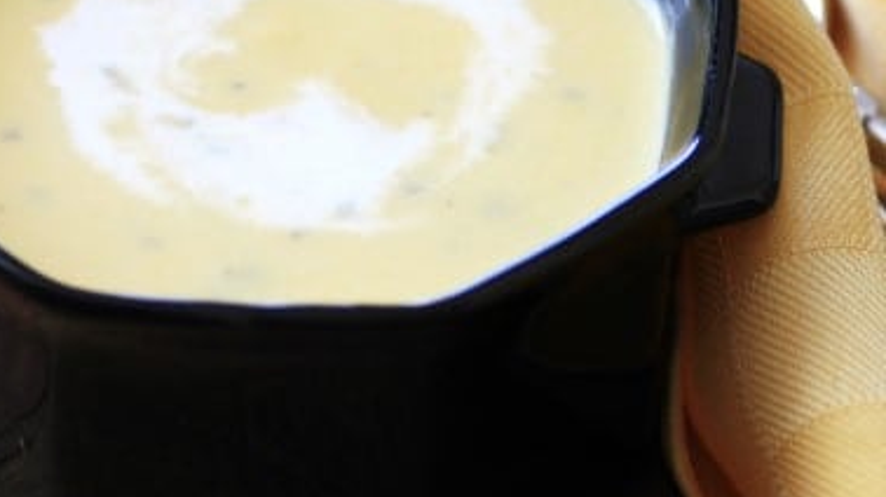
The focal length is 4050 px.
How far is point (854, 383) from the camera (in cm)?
50.7
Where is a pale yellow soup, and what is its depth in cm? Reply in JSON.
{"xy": [273, 69], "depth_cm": 51.7}
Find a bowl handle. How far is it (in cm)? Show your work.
Position in the image: (744, 151)
Edge pixels: (723, 223), (765, 66)
Apparent span = √((765 − 723)² + (223 − 66)²) = 163 px
Physical span ≈ 2.0 cm
Depth = focal length × physical span ÷ apparent span = 4050 × 2.0 ÷ 163 = 49.7 cm
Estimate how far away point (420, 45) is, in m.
0.523
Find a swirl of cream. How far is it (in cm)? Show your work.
Position in the image: (317, 118)
Edge pixels: (59, 99), (528, 5)
Apparent span = √((528 − 59)² + (99 − 5)²) = 478 px
Physical span ≈ 6.1 cm
Depth = focal length × physical span ÷ apparent span = 4050 × 6.1 ÷ 478 = 51.7 cm
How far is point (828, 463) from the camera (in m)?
0.502
